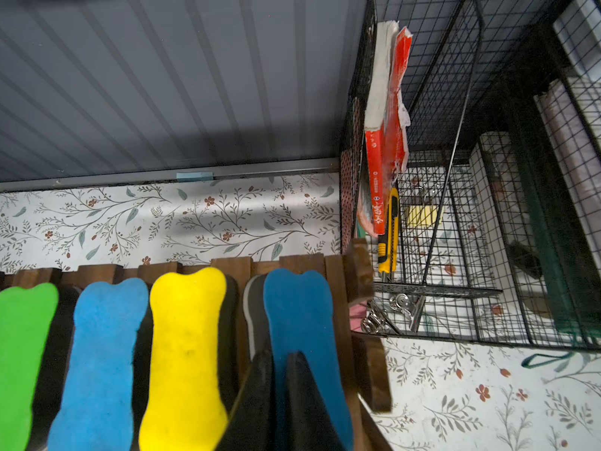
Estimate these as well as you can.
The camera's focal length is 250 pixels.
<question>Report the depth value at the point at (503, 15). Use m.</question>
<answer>About 0.282 metres.</answer>
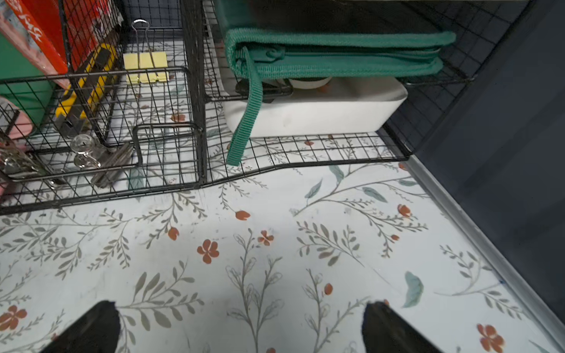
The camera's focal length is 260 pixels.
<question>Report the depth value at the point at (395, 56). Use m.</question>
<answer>About 0.206 metres.</answer>
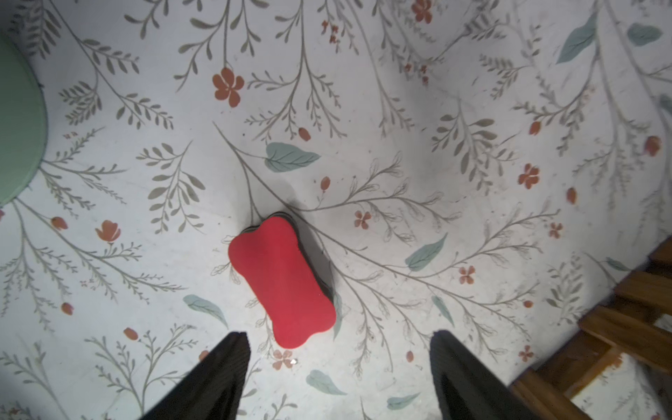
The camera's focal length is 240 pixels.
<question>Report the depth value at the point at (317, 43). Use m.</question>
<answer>About 0.139 metres.</answer>
